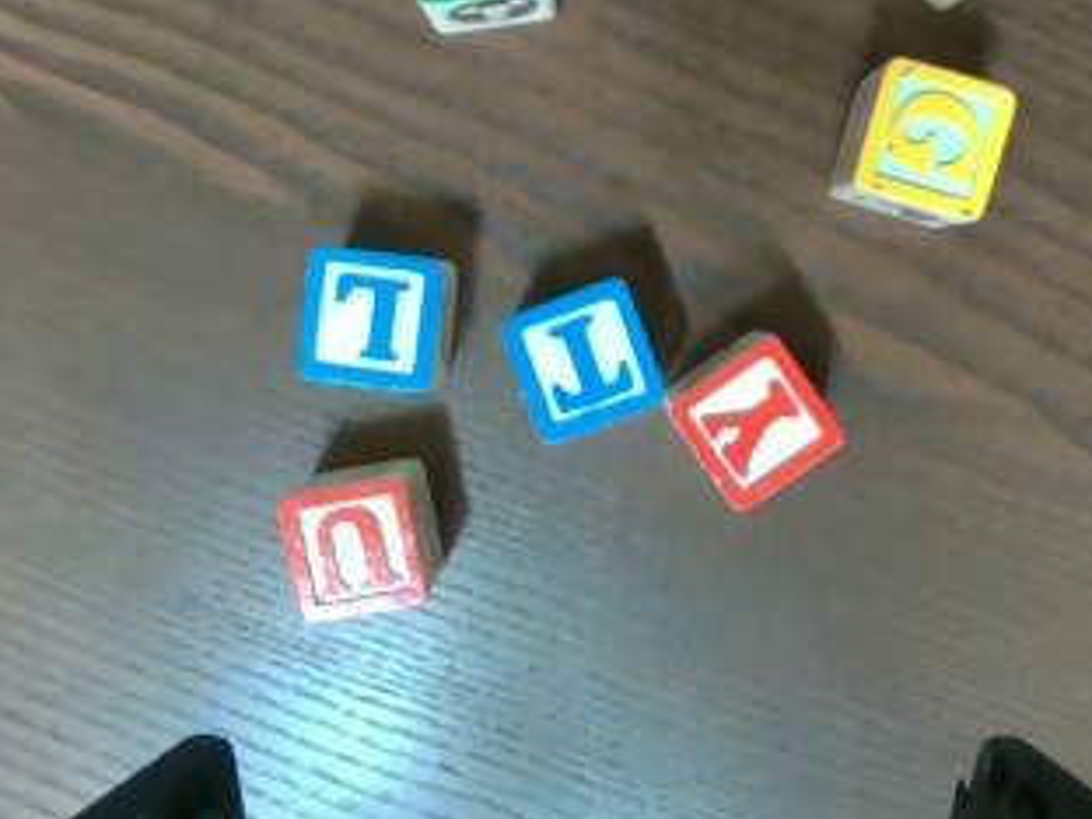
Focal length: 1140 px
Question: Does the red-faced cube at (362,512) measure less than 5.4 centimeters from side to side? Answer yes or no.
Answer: Yes.

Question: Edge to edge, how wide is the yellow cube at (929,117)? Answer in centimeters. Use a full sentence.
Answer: Measured across, the yellow cube at (929,117) comes to 3.4 centimeters.

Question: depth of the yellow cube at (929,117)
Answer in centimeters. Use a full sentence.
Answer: From the viewpoint of this photo, the yellow cube at (929,117) is 25.1 centimeters away.

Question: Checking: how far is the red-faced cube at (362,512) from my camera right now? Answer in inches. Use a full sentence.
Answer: The camera sees the red-faced cube at (362,512) at a depth of 10.3 inches.

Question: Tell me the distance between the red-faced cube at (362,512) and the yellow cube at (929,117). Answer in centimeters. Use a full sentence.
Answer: The actual distance between the red-faced cube at (362,512) and the yellow cube at (929,117) is close to 15.5 centimeters.

